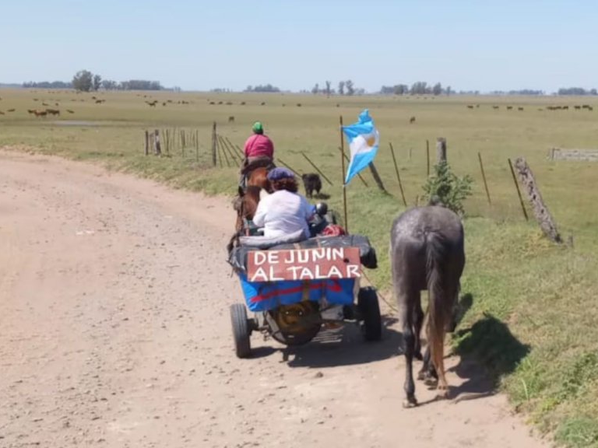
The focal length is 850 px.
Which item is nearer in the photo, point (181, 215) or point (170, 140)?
point (181, 215)

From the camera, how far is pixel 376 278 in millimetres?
12447

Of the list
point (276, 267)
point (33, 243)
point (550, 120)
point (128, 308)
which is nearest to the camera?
point (276, 267)

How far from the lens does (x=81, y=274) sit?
14.2 meters

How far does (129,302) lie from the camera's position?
12147 millimetres

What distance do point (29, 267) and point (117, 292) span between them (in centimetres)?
275

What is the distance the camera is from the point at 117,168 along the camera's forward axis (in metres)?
29.0

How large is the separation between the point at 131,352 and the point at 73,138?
119 feet

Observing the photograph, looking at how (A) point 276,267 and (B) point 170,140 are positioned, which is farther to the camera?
(B) point 170,140

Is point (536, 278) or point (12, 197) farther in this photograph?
point (12, 197)

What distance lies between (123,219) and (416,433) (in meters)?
13.9

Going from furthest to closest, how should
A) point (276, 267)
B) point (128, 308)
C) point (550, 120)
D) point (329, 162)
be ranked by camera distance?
point (550, 120), point (329, 162), point (128, 308), point (276, 267)

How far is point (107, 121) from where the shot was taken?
65.6m

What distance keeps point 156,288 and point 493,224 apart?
5.40 m

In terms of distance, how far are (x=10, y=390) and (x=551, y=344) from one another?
5.24m

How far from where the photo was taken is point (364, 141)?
11453 millimetres

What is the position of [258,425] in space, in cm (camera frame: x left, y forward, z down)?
(35, 741, 175)

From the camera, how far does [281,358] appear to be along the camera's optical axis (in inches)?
367

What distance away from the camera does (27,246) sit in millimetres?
16647

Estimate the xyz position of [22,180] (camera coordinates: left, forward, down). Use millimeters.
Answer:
(8801, 26781, -1399)

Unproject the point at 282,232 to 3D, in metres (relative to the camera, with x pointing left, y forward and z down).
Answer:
(0.18, 9.37, 0.09)

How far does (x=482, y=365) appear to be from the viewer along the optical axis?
805 cm

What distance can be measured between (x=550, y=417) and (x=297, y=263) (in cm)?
292
